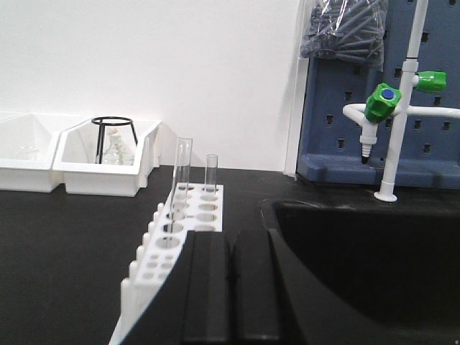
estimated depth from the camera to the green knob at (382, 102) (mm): 501
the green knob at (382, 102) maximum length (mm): 54
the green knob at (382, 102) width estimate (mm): 38
